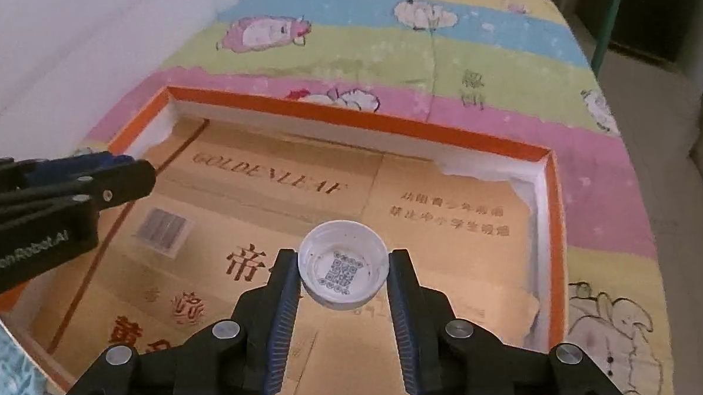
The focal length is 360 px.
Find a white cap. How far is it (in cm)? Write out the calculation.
Position in the image: (344, 272)
Opposite edges: (341, 220), (345, 309)
Apparent size = sqrt((345 - 341)^2 + (309 - 220)^2) = 89 px
Physical size: about 3.1 cm
Distance from the camera = focal length * physical size / apparent size = 360 * 3.1 / 89 = 12.5 cm
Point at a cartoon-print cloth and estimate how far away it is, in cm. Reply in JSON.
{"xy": [411, 46], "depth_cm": 36.8}
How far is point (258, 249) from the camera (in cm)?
19.3
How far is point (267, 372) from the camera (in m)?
0.064
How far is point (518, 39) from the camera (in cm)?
38.7
